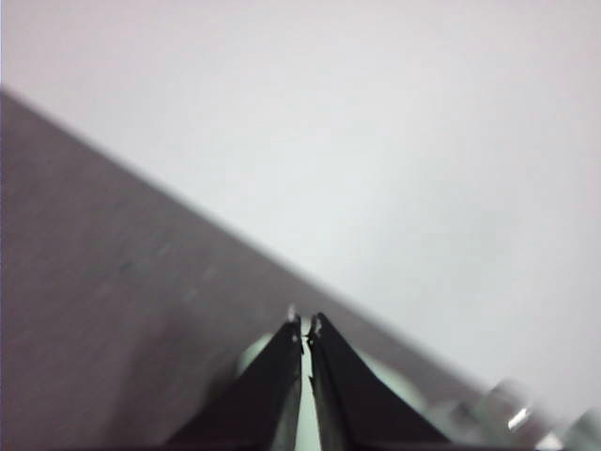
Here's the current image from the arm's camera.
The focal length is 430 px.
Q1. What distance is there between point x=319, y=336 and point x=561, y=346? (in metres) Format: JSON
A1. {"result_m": 0.90}

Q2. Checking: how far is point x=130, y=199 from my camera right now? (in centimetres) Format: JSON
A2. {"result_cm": 57}

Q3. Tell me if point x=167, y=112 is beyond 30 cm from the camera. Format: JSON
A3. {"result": true}

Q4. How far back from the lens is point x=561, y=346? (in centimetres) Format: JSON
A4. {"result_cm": 84}

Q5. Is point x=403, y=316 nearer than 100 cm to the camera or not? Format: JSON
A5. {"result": true}

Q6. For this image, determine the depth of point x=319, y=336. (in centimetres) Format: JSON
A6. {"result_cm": 11}

